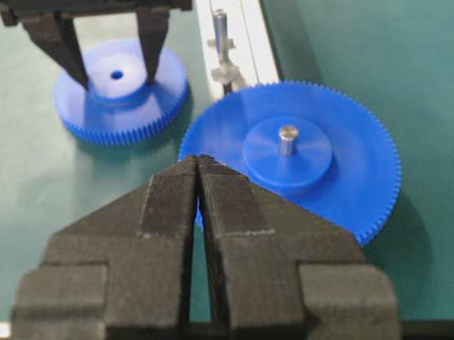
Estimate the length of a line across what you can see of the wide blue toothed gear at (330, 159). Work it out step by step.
Actual size ≈ 14.8 cm
Opposite edges: (214, 103), (398, 192)
Size in pixels = √((398 - 214)² + (192 - 103)²) = 204 px
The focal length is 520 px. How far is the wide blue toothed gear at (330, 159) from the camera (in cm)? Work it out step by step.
Distance = focal length · actual size / size in pixels = 520 · 14.8 / 204 = 37.7 cm
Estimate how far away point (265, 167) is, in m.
0.354
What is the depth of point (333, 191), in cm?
35.0
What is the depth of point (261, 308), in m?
0.078
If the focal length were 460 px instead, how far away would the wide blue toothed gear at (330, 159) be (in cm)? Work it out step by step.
Distance = focal length · actual size / size in pixels = 460 · 14.8 / 204 = 33.4 cm
